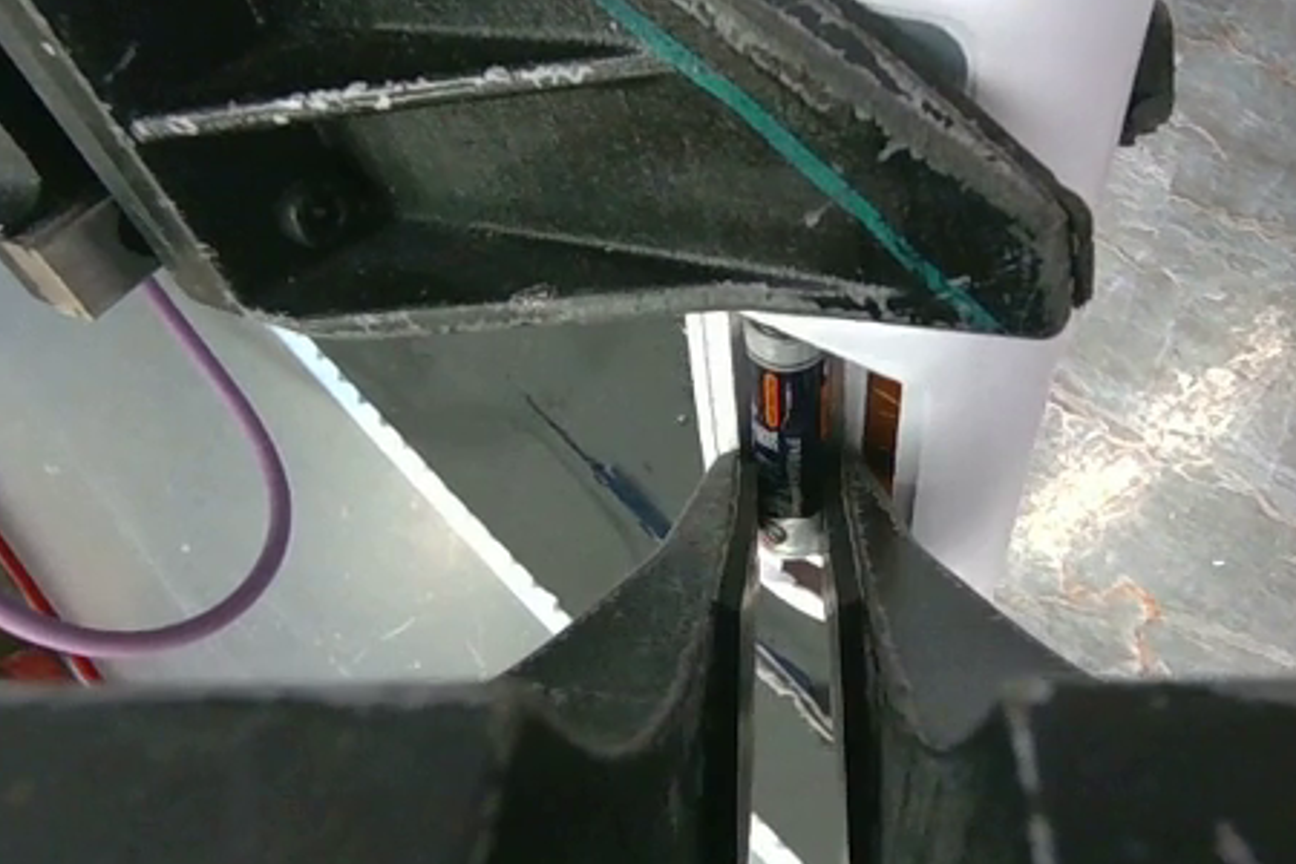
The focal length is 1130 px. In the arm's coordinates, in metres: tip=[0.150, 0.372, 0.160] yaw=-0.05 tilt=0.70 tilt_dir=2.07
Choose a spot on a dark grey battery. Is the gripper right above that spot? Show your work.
Dark grey battery: at (787, 364)
Going straight down, the gripper lands at: (787, 473)
Offset right in the image ≈ 0.007 m
Offset up in the image ≈ 0.020 m
Image right, in the arm's axes = (cos(yaw), sin(yaw)) = (cos(-0.05), sin(-0.05)) = (0.999, -0.050)
Image up, in the arm's axes = (-sin(yaw), cos(yaw)) = (0.050, 0.999)
Move = offset right · image right + offset up · image up = 0.007 · (0.999, -0.050) + 0.020 · (0.050, 0.999) = (0.008, 0.020) m
Target = tip + move = (0.150, 0.372) + (0.008, 0.020) = (0.158, 0.392) m
Length of the move = √(0.008² + 0.020²) = 0.022 m
Lined up (within 0.02 m)? 0.022 ≥ 0.02, so no
